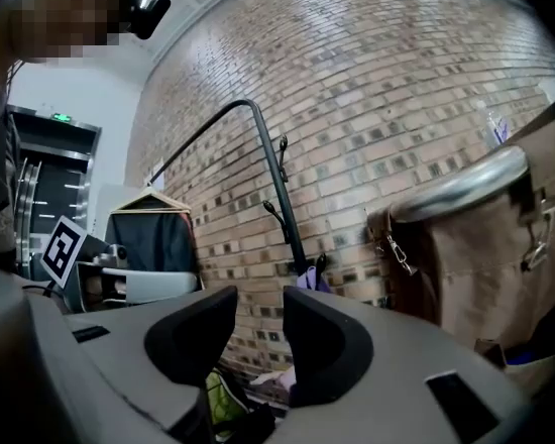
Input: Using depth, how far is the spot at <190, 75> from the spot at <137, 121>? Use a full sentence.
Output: A straight line from the spot at <190, 75> to the spot at <137, 121> would be 1.713 m long.
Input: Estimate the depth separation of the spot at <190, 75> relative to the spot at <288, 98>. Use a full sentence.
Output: Relative to the spot at <288, 98>, the spot at <190, 75> is further back by 0.405 m.
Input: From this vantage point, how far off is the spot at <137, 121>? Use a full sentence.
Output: The depth of the spot at <137, 121> is 1.678 m.
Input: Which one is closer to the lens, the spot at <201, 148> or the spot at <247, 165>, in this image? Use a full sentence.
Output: Weighing the spot at <201, 148> against the spot at <247, 165> for camera distance, the nearer is the spot at <247, 165>.
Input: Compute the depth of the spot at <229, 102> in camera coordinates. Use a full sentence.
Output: The spot at <229, 102> appears at a camera distance of 0.729 m.
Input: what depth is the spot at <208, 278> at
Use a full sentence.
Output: The estimated depth of the spot at <208, 278> from the camera is 0.771 m.
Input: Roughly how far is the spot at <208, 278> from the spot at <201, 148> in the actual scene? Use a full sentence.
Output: From the spot at <208, 278> to the spot at <201, 148> it is 0.778 m.
